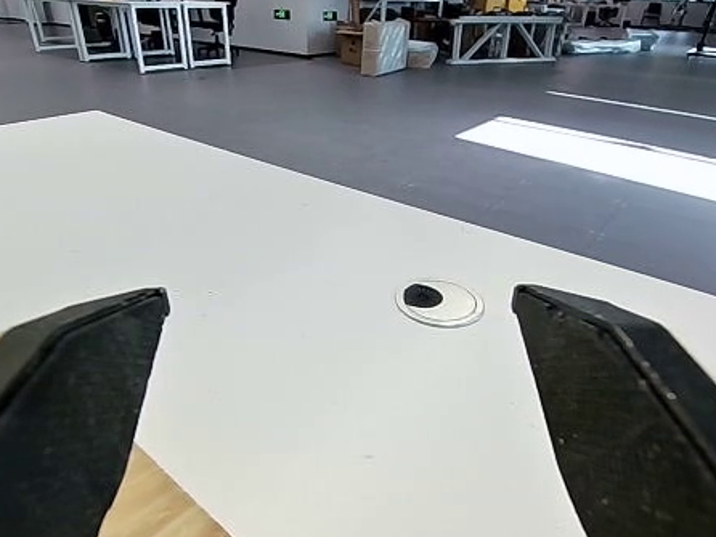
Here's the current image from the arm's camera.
<question>depth from camera for the spot at x=268, y=391
Report lengths in inches. No need to be exact. Return JSON.</question>
<answer>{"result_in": 10}</answer>
<question>How far does the spot at x=349, y=428 lie from the point of view of this shot? Report lengths in inches. No need to be exact. Return JSON.</question>
<answer>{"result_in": 9}</answer>
<question>whats closer to the camera the spot at x=419, y=230 or the spot at x=156, y=260
Return JSON.</question>
<answer>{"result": "spot at x=156, y=260"}</answer>
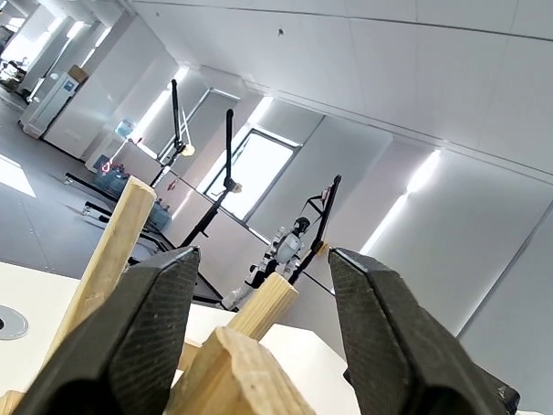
<question>depth from camera for the spot at x=41, y=364
Report lengths in inches. No need to be exact. Return JSON.</question>
<answer>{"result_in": 11}</answer>
<question>How far does the spot at x=9, y=340 lie from the point of view of this shot? Report lengths in inches. No need to be exact. Return JSON.</question>
<answer>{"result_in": 11}</answer>
<question>whats closer to the camera the spot at x=407, y=316 or the spot at x=36, y=331
Return JSON.</question>
<answer>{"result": "spot at x=407, y=316"}</answer>
